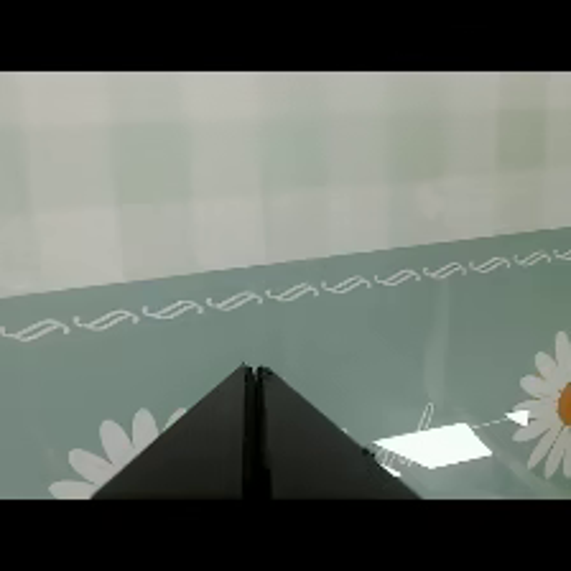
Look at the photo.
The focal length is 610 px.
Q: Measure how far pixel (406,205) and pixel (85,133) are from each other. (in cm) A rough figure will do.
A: 19
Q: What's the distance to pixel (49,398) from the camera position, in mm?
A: 312
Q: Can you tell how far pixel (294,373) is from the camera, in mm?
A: 362
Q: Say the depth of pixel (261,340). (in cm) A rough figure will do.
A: 35
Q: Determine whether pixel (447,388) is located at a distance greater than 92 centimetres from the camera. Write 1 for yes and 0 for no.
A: 0
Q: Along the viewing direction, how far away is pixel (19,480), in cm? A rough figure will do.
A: 31
